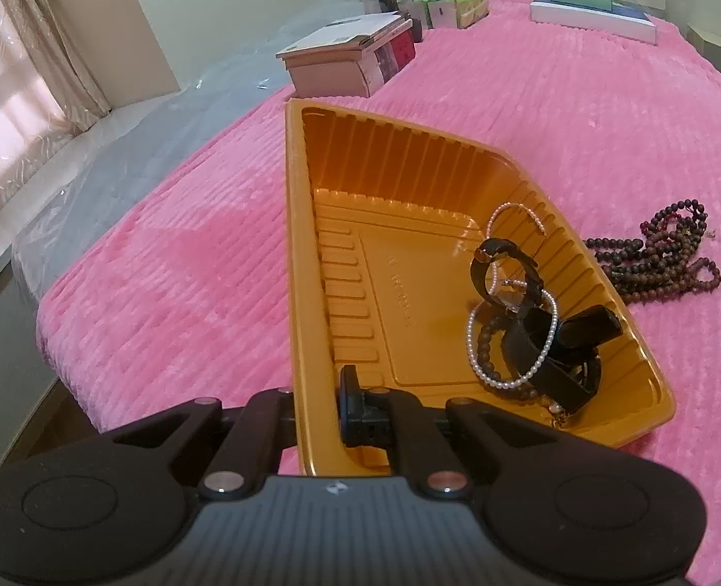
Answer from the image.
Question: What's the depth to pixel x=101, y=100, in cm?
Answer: Roughly 128.9 cm

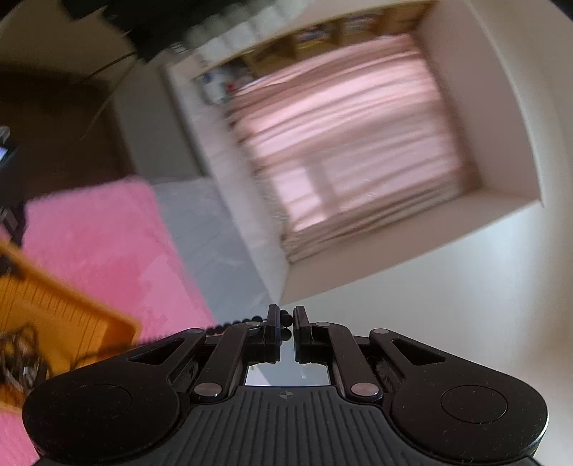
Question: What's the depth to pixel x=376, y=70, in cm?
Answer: Roughly 167.3 cm

